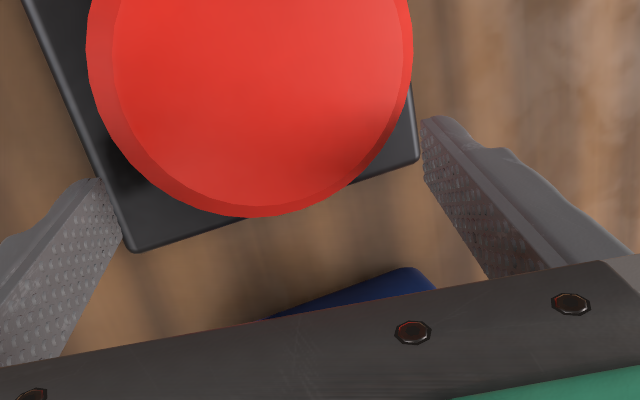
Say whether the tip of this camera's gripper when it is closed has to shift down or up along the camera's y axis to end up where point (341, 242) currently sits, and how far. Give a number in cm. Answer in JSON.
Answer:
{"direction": "down", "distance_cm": 2.7}

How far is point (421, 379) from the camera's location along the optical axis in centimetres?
6.1

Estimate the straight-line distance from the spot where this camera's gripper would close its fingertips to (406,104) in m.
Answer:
0.072

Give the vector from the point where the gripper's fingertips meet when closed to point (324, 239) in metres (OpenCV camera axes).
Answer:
(0.020, 0.026, 0.063)

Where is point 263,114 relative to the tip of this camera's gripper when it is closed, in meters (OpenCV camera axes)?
(0.001, -0.018, -0.027)

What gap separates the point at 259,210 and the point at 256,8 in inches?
2.46

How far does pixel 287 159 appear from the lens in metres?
0.166

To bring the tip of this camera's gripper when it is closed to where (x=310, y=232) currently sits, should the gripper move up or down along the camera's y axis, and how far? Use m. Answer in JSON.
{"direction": "down", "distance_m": 0.022}

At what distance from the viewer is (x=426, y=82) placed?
0.771 ft

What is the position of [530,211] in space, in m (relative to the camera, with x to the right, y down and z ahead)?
(0.044, 0.002, 0.112)

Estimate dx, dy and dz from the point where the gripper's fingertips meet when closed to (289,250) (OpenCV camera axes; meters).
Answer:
(0.004, 0.030, 0.060)

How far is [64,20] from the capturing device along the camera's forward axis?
0.171 meters

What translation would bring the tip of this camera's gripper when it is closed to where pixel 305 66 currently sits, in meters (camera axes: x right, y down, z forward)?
(0.014, -0.032, -0.029)

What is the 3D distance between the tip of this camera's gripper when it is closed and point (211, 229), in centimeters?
4.4

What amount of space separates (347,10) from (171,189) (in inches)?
2.97

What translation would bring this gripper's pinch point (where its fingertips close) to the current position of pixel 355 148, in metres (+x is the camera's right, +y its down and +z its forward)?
(0.030, -0.010, -0.012)

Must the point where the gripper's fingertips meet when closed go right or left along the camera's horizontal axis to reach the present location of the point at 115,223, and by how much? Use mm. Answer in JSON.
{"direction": "left", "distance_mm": 53}

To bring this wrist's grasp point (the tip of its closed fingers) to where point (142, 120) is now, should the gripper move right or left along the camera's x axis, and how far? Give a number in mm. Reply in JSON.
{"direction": "left", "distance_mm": 32}

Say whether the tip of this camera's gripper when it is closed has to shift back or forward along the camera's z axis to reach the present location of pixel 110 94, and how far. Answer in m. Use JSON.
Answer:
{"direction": "back", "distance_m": 0.038}

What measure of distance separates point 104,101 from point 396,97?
88 mm
